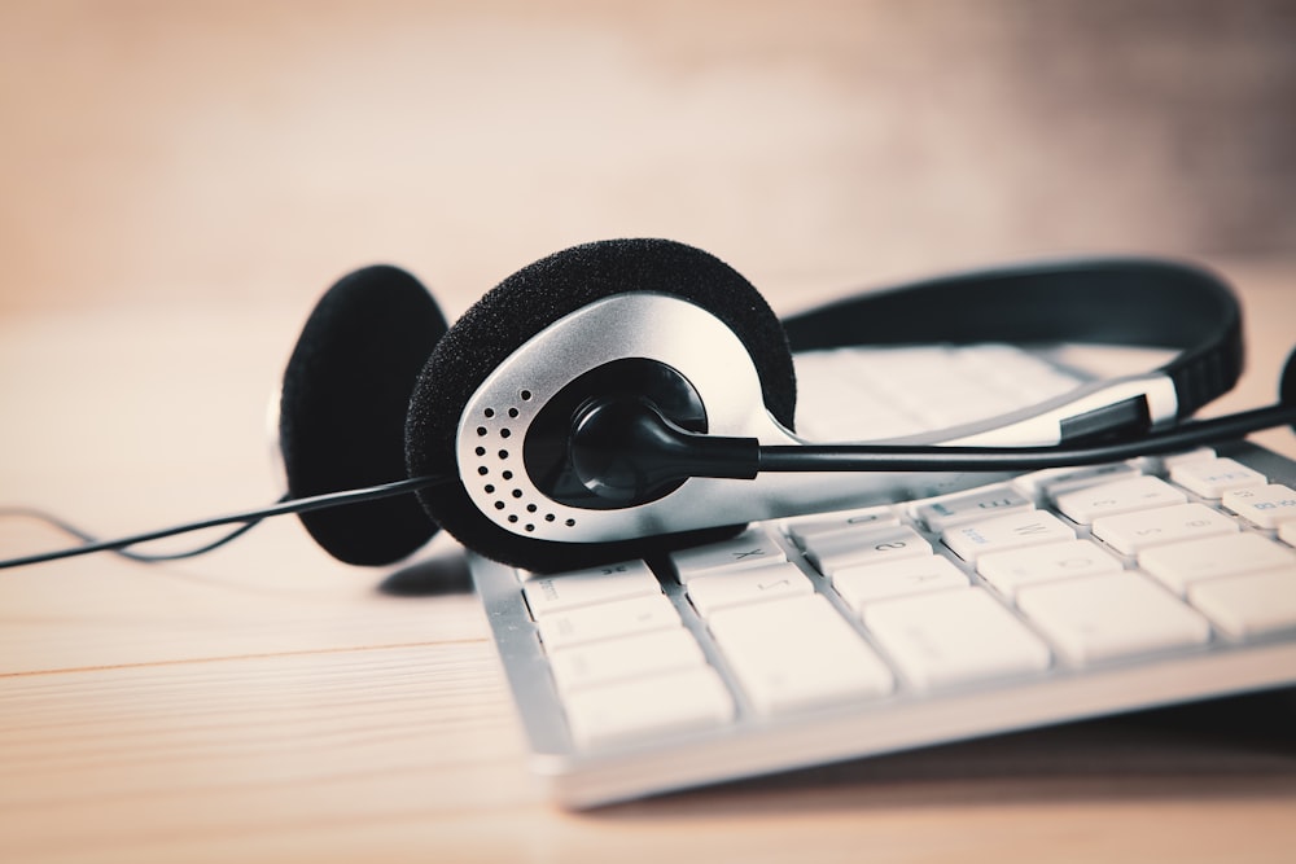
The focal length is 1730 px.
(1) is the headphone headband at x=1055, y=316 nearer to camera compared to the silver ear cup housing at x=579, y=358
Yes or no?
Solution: no
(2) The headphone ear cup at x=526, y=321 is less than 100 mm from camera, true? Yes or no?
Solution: no
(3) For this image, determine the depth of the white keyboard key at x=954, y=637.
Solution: Approximately 192 mm.
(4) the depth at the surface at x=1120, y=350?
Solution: Maybe 365 mm.
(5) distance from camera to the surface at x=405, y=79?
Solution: It's roughly 450 mm from the lens.
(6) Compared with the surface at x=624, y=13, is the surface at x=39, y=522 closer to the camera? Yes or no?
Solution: yes
